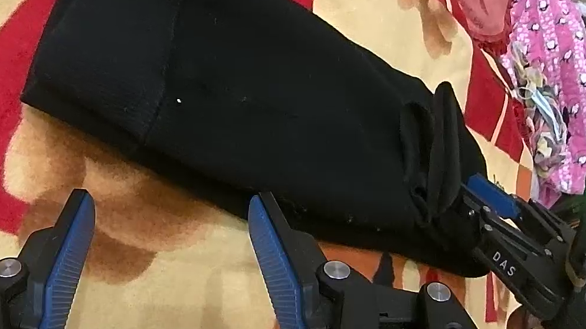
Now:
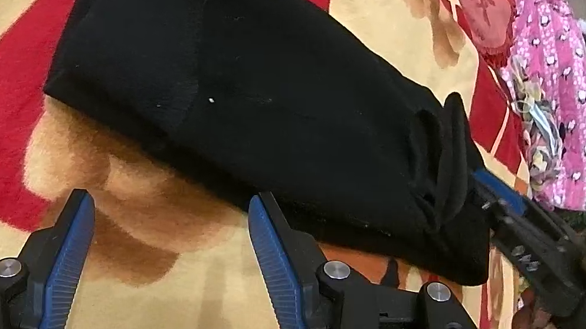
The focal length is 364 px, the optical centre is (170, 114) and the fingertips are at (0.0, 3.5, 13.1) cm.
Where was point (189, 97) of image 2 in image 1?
[157, 100]
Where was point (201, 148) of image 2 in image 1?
[170, 149]
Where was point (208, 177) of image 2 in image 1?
[183, 177]
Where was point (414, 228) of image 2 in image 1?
[407, 222]
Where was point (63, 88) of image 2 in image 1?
[39, 96]
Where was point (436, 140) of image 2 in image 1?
[427, 132]
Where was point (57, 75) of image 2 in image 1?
[32, 84]
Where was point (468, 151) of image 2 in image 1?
[462, 141]
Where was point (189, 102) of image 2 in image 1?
[156, 105]
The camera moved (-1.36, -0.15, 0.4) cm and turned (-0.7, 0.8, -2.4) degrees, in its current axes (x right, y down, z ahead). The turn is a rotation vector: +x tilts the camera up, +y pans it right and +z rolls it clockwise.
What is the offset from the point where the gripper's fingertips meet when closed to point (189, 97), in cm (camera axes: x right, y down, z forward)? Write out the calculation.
Match in image 1: (157, 100)
Lens distortion: small
Without the rotation = (157, 100) rotated by (0.7, -0.8, 2.4) degrees = (153, 95)
Shift in x = 153 - 189 = -36 px
Pixels from centre = 153 - 170 = -17 px
Depth = (focal length * move right - pixels from centre * move ahead) / shift = (364 * (-1.36) - (-17) * 0.4) / (-36) = (-495.04 - (-6.8)) / (-36) = -488.24 / (-36) = 13.6 cm
Right of the camera = (x - centre x) * depth / focal length = (189 - 170) * 13.6 / 364 = 0.7 cm
Down from the camera = (y - centre y) * depth / focal length = (97 - 114) * 13.6 / 364 = -0.6 cm
From the fingertips = (right, down, depth) - fingertips = (0.7, -0.6, 13.6) - (0.0, 3.5, 13.1) = (0.7, -4.1, 0.5) cm
Between the fingers? no
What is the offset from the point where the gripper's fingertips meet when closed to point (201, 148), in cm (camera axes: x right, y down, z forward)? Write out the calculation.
Match in image 1: (170, 149)
Lens distortion: small
Without the rotation = (170, 149) rotated by (0.7, -0.8, 2.4) degrees = (164, 144)
Shift in x = 164 - 201 = -37 px
Pixels from centre = 164 - 170 = -6 px
Depth = (focal length * move right - pixels from centre * move ahead) / shift = (364 * (-1.36) - (-6) * 0.4) / (-37) = (-495.04 - (-2.4)) / (-37) = -492.64 / (-37) = 13.3 cm
Right of the camera = (x - centre x) * depth / focal length = (201 - 170) * 13.3 / 364 = 1.1 cm
Down from the camera = (y - centre y) * depth / focal length = (148 - 114) * 13.3 / 364 = 1.2 cm
From the fingertips = (right, down, depth) - fingertips = (1.1, 1.2, 13.3) - (0.0, 3.5, 13.1) = (1.1, -2.3, 0.2) cm
Between the fingers? no
